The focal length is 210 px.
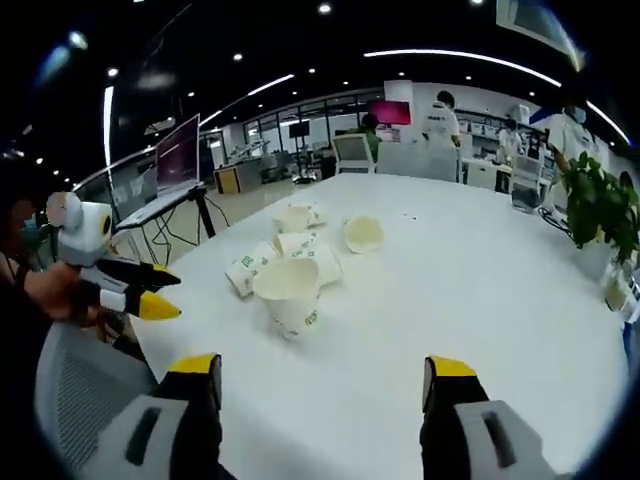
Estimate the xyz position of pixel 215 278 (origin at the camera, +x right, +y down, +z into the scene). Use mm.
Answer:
(-211, 43, 386)

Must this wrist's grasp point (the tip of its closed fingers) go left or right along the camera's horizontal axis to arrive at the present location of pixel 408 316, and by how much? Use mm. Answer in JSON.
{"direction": "right", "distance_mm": 105}

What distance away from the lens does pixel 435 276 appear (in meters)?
0.313

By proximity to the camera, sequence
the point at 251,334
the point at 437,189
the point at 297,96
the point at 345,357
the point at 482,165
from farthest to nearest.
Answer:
the point at 297,96, the point at 482,165, the point at 437,189, the point at 251,334, the point at 345,357

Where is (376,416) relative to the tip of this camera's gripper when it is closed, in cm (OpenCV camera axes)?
(4.1, 9.5, 2.4)

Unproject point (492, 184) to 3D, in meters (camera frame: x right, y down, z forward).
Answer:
(2.127, -0.900, 1.850)

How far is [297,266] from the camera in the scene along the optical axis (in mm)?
246

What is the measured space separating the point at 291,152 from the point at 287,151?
132 millimetres

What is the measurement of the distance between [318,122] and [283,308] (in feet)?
18.396

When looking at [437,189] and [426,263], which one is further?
[437,189]

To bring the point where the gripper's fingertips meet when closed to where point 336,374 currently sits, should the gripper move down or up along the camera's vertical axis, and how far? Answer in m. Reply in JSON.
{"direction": "down", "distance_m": 0.070}

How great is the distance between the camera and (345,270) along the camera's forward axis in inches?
14.19

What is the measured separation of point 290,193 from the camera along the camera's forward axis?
3.812 metres

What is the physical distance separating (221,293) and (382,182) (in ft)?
2.736

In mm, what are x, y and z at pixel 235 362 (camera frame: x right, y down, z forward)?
(-104, 129, 221)

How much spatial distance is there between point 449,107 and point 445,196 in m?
2.009

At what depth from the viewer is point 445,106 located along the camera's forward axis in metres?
1.512

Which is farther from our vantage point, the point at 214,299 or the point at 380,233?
the point at 380,233

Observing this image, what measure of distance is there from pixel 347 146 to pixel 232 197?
10.851ft

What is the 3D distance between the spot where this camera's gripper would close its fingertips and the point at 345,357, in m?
0.109

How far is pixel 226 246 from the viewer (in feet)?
1.670

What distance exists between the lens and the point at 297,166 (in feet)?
15.432

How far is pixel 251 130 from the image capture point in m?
4.938

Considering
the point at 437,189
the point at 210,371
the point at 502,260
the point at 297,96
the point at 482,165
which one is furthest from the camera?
the point at 297,96

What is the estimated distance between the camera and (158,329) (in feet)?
0.886

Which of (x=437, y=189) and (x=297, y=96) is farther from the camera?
(x=297, y=96)

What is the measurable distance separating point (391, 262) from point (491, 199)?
706 millimetres
